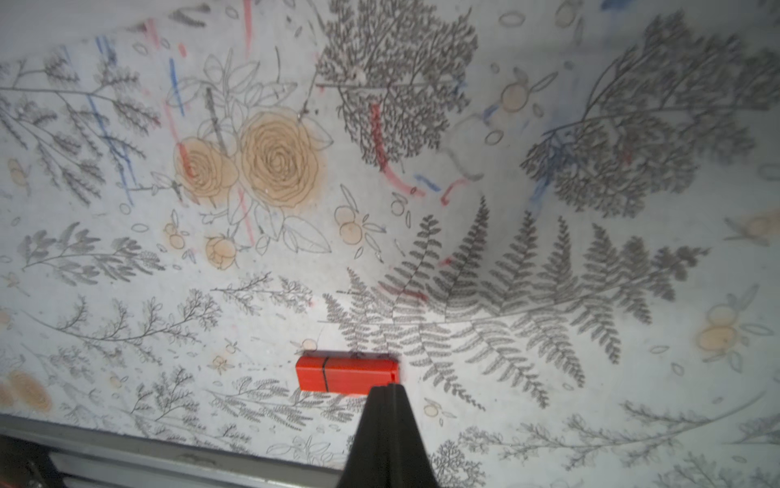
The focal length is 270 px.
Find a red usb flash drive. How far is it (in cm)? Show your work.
Position in the image: (337, 375)
Edges: (297, 373), (399, 378)
Size in the image = sqrt((399 - 297)^2 + (378 - 373)^2) = 102 px
Physical size ≈ 5.5 cm
Distance = focal length * physical size / size in the image = 270 * 5.5 / 102 = 14.6 cm
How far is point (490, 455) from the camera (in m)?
0.150
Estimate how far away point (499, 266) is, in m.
0.118
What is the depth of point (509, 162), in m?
0.105
